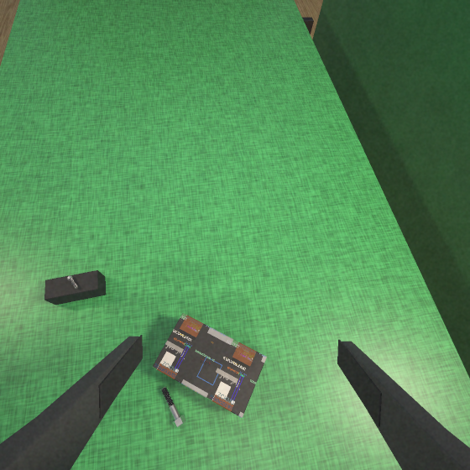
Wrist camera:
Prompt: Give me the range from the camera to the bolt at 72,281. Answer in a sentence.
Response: The bolt at 72,281 has a depth from the camera of 37.0 cm.

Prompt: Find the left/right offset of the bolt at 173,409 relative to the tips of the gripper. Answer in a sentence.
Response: Seen from the wrist camera, the bolt at 173,409 is offset from the fingertips by 7.8 cm left.

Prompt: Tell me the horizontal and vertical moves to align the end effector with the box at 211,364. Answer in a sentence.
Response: To face the box at 211,364 head-on, the hand should translate 3.3 cm left and 11.1 cm down.

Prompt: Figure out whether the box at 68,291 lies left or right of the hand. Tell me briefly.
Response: The box at 68,291 lies to the gripper's left.

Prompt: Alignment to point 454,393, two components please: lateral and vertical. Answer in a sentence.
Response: Lining up the fingers on point 454,393 means moving them 27.0 cm right and 17.1 cm down.

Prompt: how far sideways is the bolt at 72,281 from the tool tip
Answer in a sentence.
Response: Centering the tool tip on the bolt at 72,281 calls for a sideways translation of 21.6 cm left.

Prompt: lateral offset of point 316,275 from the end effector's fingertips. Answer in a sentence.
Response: The side offset from the fingertips to point 316,275 works out to 11.2 cm right.

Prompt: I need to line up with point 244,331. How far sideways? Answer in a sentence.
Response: The TCP must translate sideways to align with point 244,331, by 0.5 cm right.

